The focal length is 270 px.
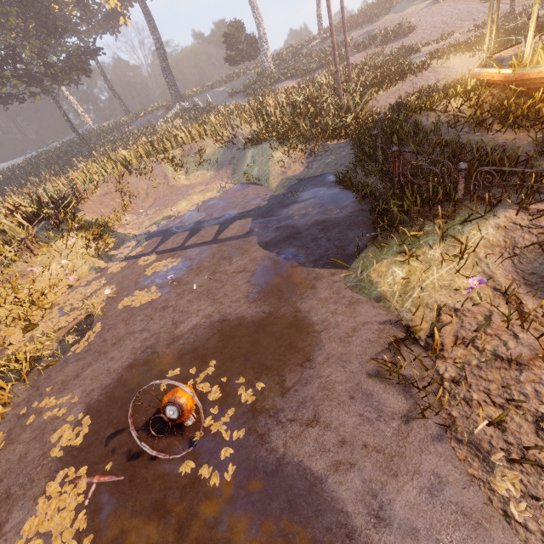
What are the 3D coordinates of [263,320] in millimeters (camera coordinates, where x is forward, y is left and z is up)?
(5066, 166, -910)

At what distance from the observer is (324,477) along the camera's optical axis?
289 centimetres

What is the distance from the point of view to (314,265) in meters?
5.96

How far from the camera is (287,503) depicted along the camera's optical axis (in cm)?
281

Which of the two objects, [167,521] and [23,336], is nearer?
[167,521]

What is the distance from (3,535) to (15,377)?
3.47m

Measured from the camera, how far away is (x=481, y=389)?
2.81 m

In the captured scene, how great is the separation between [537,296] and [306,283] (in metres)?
3.44

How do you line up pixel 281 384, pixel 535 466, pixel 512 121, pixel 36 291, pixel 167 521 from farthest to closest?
pixel 36 291 → pixel 512 121 → pixel 281 384 → pixel 167 521 → pixel 535 466

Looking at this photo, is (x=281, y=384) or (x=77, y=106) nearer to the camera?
(x=281, y=384)

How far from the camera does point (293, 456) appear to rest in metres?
3.13

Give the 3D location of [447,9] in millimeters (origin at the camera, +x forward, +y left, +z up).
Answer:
(25234, -16284, 24328)

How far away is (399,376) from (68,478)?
15.3ft

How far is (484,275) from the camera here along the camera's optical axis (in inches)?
160

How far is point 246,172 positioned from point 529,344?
39.7ft

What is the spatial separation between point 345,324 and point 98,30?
55.0 metres

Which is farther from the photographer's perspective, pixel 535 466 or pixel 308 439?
pixel 308 439

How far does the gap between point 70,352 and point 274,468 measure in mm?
5467

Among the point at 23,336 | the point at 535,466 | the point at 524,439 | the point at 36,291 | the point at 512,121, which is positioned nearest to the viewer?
the point at 535,466

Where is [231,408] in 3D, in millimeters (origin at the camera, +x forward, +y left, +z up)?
(3838, 570, -1925)

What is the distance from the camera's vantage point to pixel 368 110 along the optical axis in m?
12.4

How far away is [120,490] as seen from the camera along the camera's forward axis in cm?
341

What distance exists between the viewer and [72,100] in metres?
46.7
